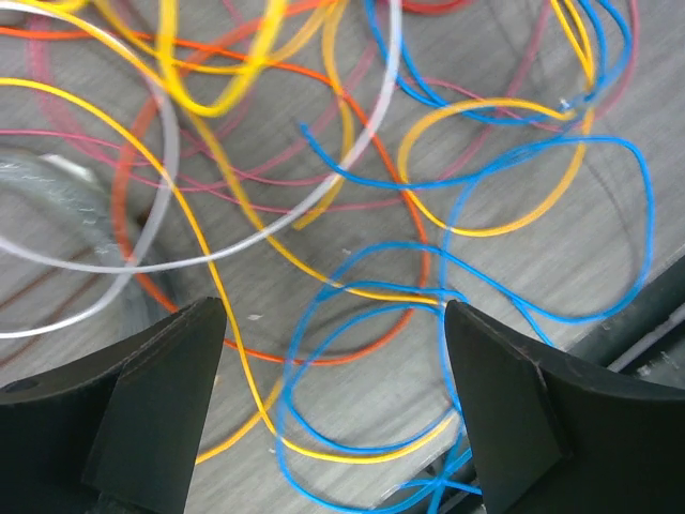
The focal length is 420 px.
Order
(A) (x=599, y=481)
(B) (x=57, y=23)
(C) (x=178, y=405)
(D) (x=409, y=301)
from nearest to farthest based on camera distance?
(A) (x=599, y=481) < (C) (x=178, y=405) < (B) (x=57, y=23) < (D) (x=409, y=301)

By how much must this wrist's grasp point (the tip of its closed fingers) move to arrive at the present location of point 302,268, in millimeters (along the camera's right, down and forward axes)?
(-13, -15, 16)

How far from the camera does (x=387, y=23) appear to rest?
153 mm

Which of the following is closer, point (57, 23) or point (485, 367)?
point (485, 367)

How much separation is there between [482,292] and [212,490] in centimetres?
14.6

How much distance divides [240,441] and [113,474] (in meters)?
0.11

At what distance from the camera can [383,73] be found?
15.6cm

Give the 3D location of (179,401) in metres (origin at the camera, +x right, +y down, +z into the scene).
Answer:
(-0.042, 0.036, 0.107)

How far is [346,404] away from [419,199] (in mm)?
93

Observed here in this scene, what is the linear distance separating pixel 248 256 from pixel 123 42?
3.26 inches

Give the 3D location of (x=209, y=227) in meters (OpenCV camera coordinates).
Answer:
(-0.050, -0.012, 0.156)

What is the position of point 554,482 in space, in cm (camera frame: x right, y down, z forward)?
(3.8, 4.0, 7.5)

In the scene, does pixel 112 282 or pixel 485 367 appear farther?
pixel 112 282

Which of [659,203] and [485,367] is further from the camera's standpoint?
[659,203]

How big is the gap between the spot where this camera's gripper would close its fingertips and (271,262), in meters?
0.03

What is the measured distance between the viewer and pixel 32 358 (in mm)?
155

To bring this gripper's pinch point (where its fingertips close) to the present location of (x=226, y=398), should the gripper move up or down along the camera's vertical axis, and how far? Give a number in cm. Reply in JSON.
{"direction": "down", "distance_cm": 3.9}

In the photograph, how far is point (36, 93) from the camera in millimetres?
137

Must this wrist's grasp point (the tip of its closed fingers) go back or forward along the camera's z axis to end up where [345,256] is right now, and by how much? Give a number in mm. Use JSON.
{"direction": "forward", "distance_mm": 20}

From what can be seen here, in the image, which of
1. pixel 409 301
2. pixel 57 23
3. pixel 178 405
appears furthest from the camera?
pixel 409 301

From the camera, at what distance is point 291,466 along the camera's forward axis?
0.18 m

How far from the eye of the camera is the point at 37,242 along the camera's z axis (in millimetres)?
147

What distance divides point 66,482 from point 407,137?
0.14 metres

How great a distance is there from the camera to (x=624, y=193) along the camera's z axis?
0.620ft

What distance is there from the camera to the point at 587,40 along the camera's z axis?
0.17 metres

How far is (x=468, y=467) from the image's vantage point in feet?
0.68

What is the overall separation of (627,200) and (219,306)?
0.18 meters
